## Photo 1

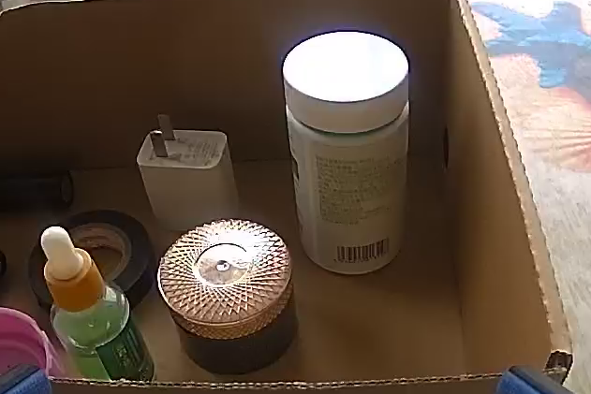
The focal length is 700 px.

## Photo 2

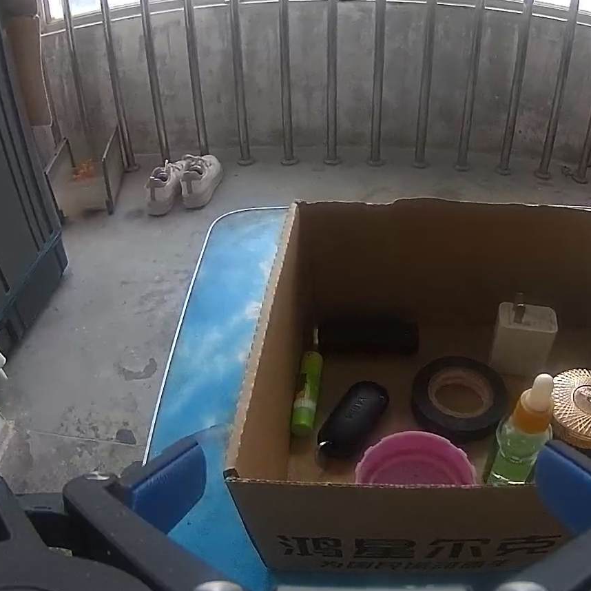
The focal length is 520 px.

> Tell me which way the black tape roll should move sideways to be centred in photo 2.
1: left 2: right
1
